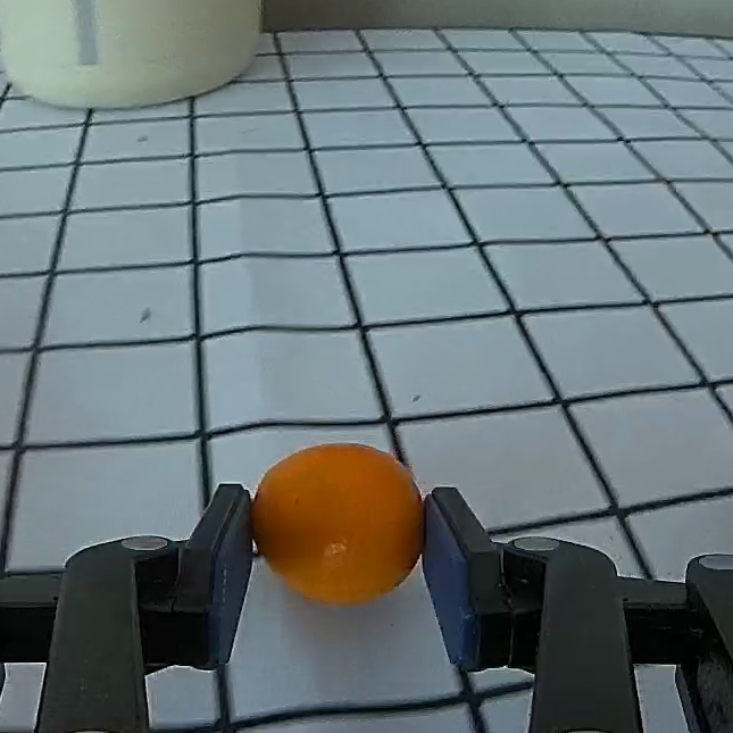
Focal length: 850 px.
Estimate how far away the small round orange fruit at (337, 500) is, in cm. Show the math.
True size ≈ 2.8 cm
Edges: (337, 443), (337, 605)
Apparent size = 605 − 443 = 162 px
Depth = focal length × true size / apparent size = 850 × 2.8 / 162 = 14.7 cm
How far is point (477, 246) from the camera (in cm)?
28.5
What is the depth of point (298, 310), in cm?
25.1
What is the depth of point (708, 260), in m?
0.28
